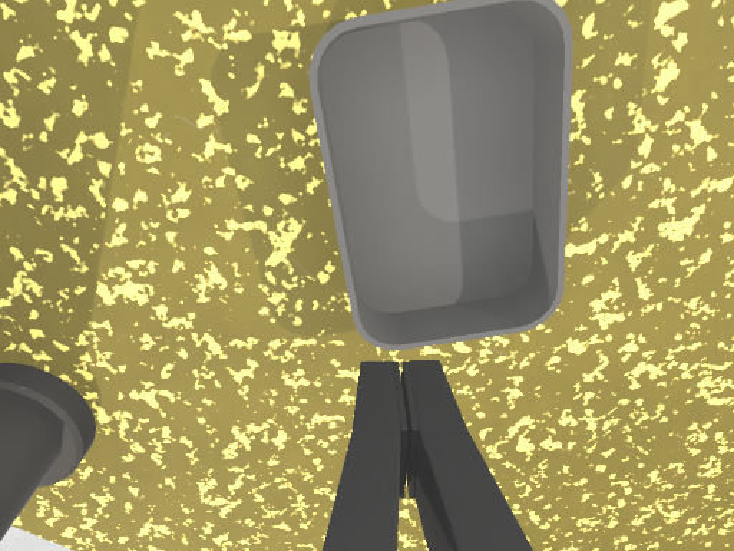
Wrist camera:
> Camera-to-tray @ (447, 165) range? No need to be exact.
25 cm.
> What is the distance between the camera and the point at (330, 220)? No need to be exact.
26 cm.
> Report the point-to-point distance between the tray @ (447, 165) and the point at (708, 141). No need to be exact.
14 cm.
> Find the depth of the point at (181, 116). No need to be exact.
23 cm.
